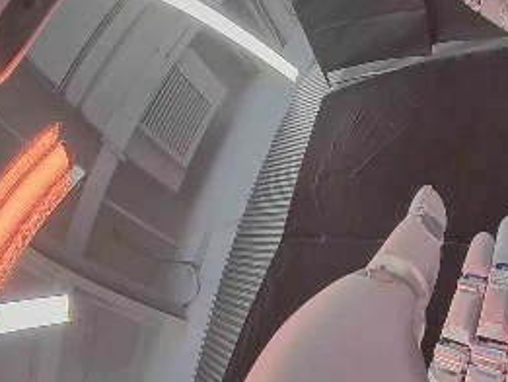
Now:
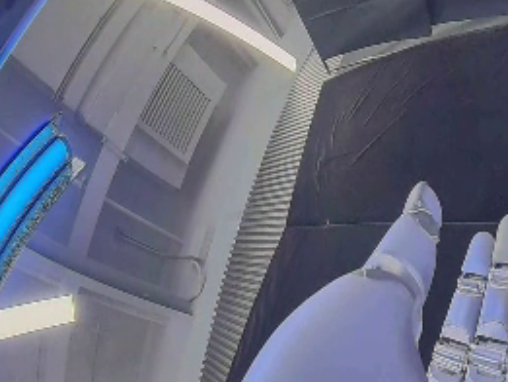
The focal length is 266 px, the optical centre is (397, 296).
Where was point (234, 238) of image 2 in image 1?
[230, 246]
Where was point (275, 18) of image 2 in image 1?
[278, 27]
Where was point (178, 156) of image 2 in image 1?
[177, 160]
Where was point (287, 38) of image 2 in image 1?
[288, 47]
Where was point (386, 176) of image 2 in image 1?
[383, 193]
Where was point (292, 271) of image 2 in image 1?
[288, 283]
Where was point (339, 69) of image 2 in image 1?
[340, 82]
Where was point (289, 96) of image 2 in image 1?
[289, 106]
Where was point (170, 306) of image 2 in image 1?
[163, 311]
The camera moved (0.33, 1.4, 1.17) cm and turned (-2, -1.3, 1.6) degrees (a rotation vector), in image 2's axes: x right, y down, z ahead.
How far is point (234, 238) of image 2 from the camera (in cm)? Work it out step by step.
Match in image 1: (230, 246)
Lens distortion: too large to triangulate
Estimated depth: about 147.2 cm
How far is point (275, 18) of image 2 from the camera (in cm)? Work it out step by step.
Match in image 1: (278, 27)
Lens distortion: too large to triangulate
Estimated depth: about 187.5 cm
